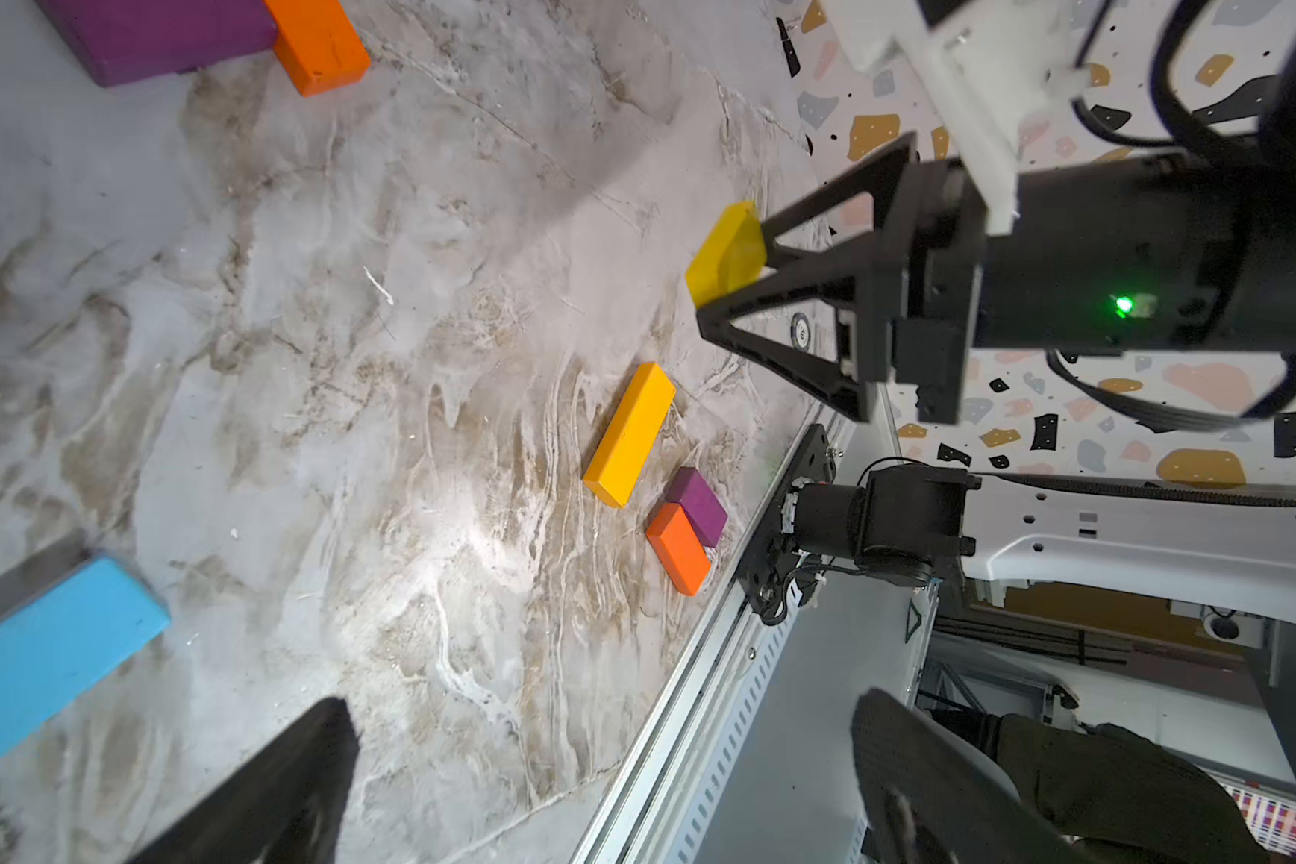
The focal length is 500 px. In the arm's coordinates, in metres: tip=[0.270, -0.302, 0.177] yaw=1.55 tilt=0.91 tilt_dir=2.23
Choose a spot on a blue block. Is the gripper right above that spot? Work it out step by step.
Blue block: at (92, 619)
Going straight down, the gripper lands at: (329, 577)
Offset right in the image ~ -0.070 m
Offset up in the image ~ 0.001 m
Image right, in the arm's axes = (cos(yaw), sin(yaw)) = (cos(1.55), sin(1.55)) = (0.021, 1.000)
Image up, in the arm's axes = (-sin(yaw), cos(yaw)) = (-1.000, 0.021)
Move = offset right * image right + offset up * image up = -0.070 * (0.021, 1.000) + 0.001 * (-1.000, 0.021) = (-0.002, -0.070) m
Target = tip + move = (0.270, -0.302) + (-0.002, -0.070) = (0.268, -0.372) m
Distance to move = sqrt((-0.002)**2 + (-0.070)**2) = 0.070 m
Lined up (within 0.02 m)? 0.070 >= 0.02, so no
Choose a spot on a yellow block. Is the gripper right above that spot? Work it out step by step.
Yellow block: at (635, 427)
Going straight down, the gripper lands at: (329, 577)
Offset right in the image ~ 0.171 m
Offset up in the image ~ 0.065 m
Image right, in the arm's axes = (cos(yaw), sin(yaw)) = (cos(1.55), sin(1.55)) = (0.021, 1.000)
Image up, in the arm's axes = (-sin(yaw), cos(yaw)) = (-1.000, 0.021)
Move = offset right * image right + offset up * image up = 0.171 * (0.021, 1.000) + 0.065 * (-1.000, 0.021) = (-0.061, 0.172) m
Target = tip + move = (0.270, -0.302) + (-0.061, 0.172) = (0.209, -0.130) m
Distance to move = sqrt((-0.061)**2 + 0.172**2) = 0.182 m
Lined up (within 0.02 m)? 0.182 >= 0.02, so no
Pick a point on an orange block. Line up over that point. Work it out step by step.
Orange block: at (669, 533)
Going straight down, the gripper lands at: (329, 577)
Offset right in the image ~ 0.211 m
Offset up in the image ~ -0.002 m
Image right, in the arm's axes = (cos(yaw), sin(yaw)) = (cos(1.55), sin(1.55)) = (0.021, 1.000)
Image up, in the arm's axes = (-sin(yaw), cos(yaw)) = (-1.000, 0.021)
Move = offset right * image right + offset up * image up = 0.211 * (0.021, 1.000) + (-0.002) * (-1.000, 0.021) = (0.006, 0.211) m
Target = tip + move = (0.270, -0.302) + (0.006, 0.211) = (0.276, -0.091) m
Distance to move = sqrt(0.006**2 + 0.211**2) = 0.211 m
Lined up before moving (within 0.02 m)? 0.211 >= 0.02, so no
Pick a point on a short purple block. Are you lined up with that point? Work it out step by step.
Short purple block: at (689, 492)
Going straight down, the gripper lands at: (329, 577)
Offset right in the image ~ 0.233 m
Offset up in the image ~ 0.023 m
Image right, in the arm's axes = (cos(yaw), sin(yaw)) = (cos(1.55), sin(1.55)) = (0.021, 1.000)
Image up, in the arm's axes = (-sin(yaw), cos(yaw)) = (-1.000, 0.021)
Move = offset right * image right + offset up * image up = 0.233 * (0.021, 1.000) + 0.023 * (-1.000, 0.021) = (-0.018, 0.233) m
Target = tip + move = (0.270, -0.302) + (-0.018, 0.233) = (0.252, -0.069) m
Distance to move = sqrt((-0.018)**2 + 0.233**2) = 0.234 m
Lined up (within 0.02 m)? 0.234 >= 0.02, so no
